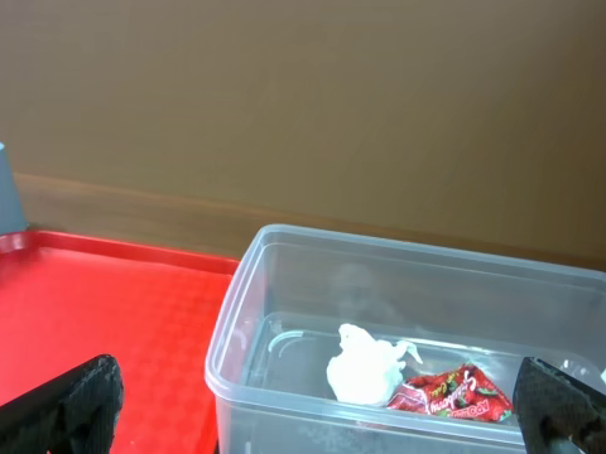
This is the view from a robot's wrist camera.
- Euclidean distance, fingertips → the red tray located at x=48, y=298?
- Roughly 0.376 metres.
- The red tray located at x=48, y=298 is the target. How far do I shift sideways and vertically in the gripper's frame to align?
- Left 0.250 metres; down 0.146 metres.
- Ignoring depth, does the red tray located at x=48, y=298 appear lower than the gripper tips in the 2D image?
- No.
